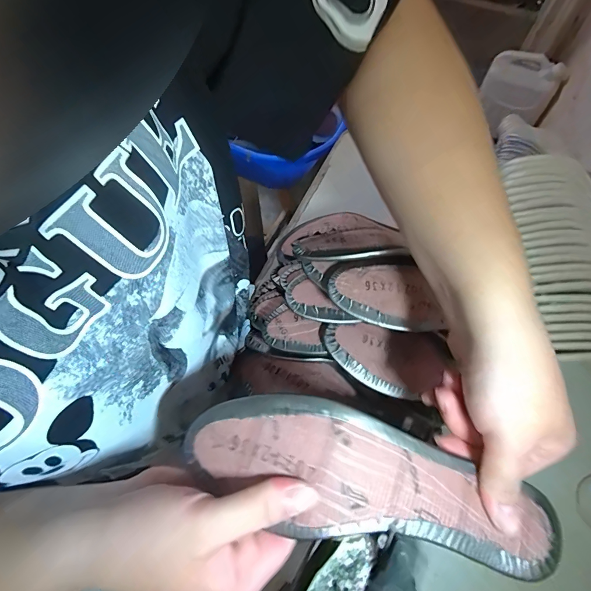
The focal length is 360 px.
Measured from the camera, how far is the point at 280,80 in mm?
259

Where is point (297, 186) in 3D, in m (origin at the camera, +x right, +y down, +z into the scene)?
(0.004, -0.221, 0.728)

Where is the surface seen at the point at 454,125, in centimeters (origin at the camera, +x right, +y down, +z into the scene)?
(10.0, -10.7, 22.7)

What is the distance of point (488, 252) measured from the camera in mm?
204

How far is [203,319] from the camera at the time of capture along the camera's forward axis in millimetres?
284

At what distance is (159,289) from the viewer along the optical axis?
0.707 ft

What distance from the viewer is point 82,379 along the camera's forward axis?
0.195m

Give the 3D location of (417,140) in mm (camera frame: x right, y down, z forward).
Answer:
(78, -99, 230)

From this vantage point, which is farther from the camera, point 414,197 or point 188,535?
point 414,197

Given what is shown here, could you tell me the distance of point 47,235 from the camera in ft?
0.554

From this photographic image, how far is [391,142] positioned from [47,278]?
0.216 meters

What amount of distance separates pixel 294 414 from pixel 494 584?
0.984 feet

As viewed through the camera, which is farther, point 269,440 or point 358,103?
point 358,103

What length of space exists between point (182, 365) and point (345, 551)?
171 millimetres

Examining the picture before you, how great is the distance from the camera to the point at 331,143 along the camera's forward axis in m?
0.589

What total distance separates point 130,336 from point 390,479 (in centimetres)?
17.6

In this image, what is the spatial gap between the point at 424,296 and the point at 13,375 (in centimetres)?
29.3

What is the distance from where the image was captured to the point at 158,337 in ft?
0.812

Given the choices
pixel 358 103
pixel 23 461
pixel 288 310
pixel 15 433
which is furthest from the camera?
pixel 288 310

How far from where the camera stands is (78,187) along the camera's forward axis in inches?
6.55

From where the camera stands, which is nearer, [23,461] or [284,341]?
[23,461]

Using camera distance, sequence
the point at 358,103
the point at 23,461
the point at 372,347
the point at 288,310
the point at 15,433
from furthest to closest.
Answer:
the point at 288,310 → the point at 372,347 → the point at 358,103 → the point at 23,461 → the point at 15,433

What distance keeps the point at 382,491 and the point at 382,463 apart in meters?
0.015
